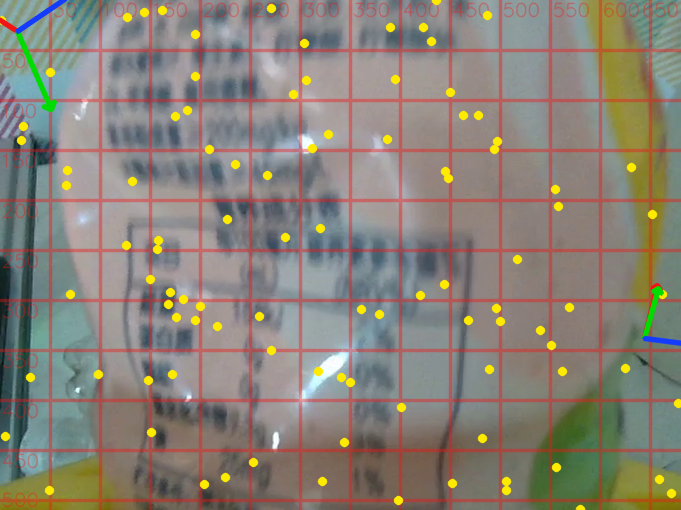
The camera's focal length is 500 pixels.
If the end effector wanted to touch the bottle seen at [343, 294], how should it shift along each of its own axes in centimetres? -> 0 cm left, 5 cm up and 2 cm back.
